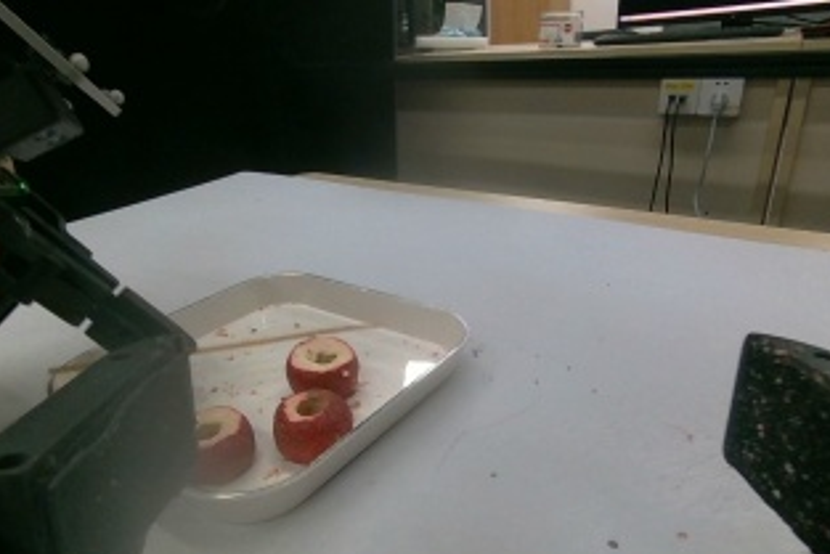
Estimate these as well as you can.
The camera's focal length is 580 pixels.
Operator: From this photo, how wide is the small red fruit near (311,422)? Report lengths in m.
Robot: 0.028 meters.
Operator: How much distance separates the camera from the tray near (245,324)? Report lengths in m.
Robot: 0.322 meters.
